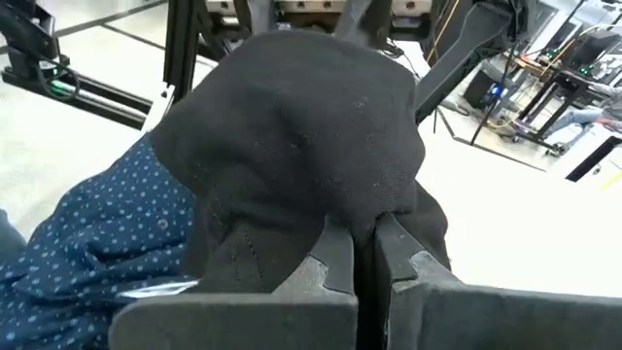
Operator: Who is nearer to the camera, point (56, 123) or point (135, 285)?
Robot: point (135, 285)
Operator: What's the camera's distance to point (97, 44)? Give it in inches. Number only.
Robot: 98.3
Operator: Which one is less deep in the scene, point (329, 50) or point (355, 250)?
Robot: point (355, 250)
